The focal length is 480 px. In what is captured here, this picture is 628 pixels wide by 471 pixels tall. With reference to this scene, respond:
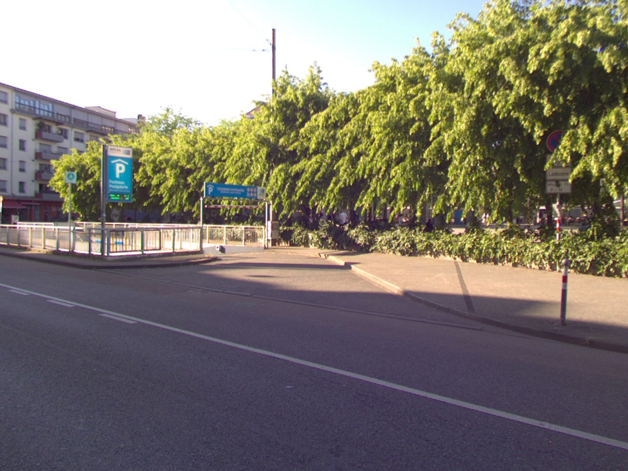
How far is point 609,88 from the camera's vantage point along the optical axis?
11.5 m

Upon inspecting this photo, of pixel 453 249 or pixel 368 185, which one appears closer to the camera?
pixel 453 249

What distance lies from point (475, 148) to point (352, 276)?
4964 mm

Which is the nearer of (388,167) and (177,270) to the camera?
(177,270)

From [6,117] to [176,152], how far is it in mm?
44516

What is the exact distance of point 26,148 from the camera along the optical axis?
6445cm

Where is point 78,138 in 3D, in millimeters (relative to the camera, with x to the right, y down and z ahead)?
(-37189, -14971, 74118)

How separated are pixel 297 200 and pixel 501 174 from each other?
994 centimetres

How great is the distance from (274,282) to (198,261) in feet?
17.1

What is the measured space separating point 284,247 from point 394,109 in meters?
9.62

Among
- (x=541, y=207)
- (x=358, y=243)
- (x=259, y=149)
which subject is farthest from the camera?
(x=259, y=149)

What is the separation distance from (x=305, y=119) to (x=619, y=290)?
15.4m

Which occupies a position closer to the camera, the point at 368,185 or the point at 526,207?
the point at 526,207

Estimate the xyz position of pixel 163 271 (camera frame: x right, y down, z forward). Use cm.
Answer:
(-454, 106, 1436)

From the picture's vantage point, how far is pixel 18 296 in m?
9.15

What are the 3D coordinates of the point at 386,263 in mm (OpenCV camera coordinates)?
(2219, 845, 14844)

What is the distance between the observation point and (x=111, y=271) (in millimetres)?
14489

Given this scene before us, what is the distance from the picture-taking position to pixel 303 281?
12.0 metres

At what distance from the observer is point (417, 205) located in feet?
55.5

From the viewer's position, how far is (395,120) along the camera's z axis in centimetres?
1633

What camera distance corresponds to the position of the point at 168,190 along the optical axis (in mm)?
32596

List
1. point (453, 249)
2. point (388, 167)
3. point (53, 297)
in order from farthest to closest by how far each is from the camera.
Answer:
point (388, 167), point (453, 249), point (53, 297)

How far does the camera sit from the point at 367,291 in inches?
412
